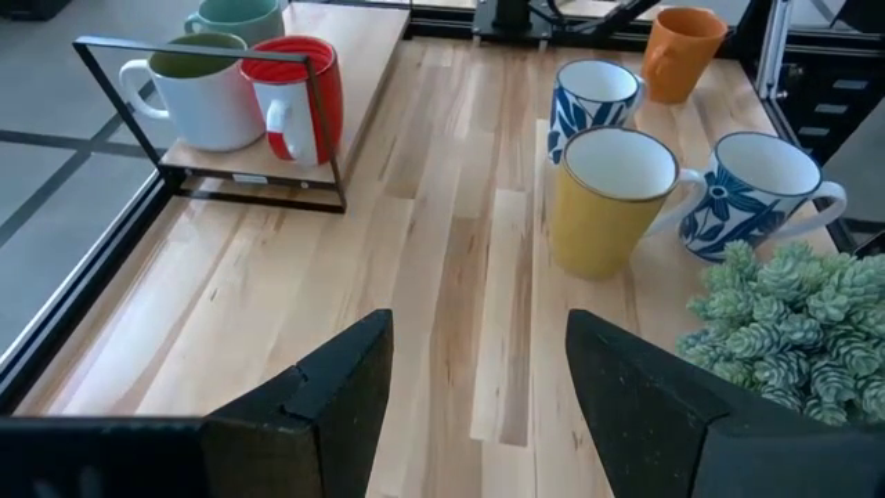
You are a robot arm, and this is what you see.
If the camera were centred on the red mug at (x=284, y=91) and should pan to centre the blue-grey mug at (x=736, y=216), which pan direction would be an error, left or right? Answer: left
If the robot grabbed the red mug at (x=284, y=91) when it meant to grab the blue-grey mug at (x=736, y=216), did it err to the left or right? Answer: left
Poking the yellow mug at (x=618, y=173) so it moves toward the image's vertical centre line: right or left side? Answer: right
